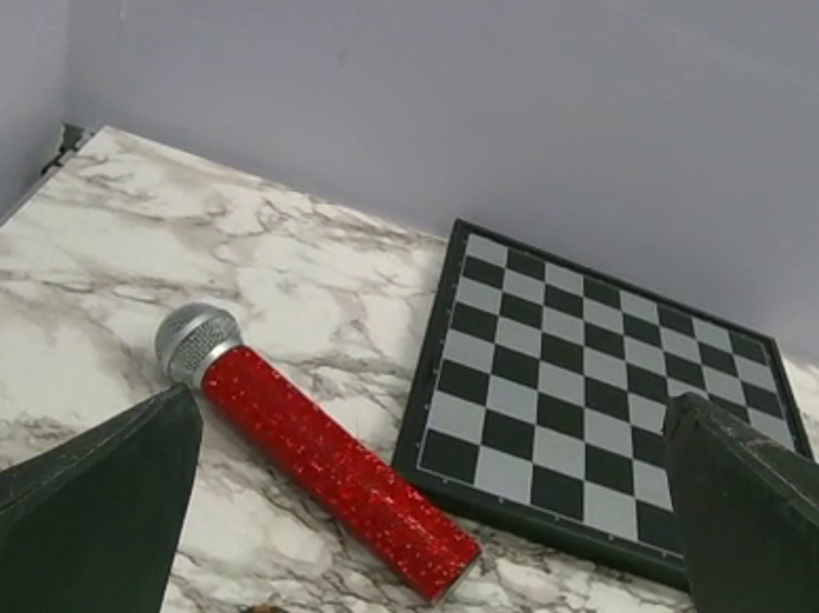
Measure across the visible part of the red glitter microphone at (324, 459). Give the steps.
True span ≈ 22.3 cm
Endpoints: (167, 316), (457, 579)
Span in the image = √((457 − 167)² + (579 − 316)²) = 391 px
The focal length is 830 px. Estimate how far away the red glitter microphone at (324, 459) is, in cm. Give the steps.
Depth = focal length × true span ÷ span in the image = 830 × 22.3 ÷ 391 = 47.3 cm
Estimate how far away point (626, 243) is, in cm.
74.2
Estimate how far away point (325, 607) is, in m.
0.42
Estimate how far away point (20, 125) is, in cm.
62.3
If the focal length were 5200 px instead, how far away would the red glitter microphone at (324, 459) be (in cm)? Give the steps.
Depth = focal length × true span ÷ span in the image = 5200 × 22.3 ÷ 391 = 296.6 cm
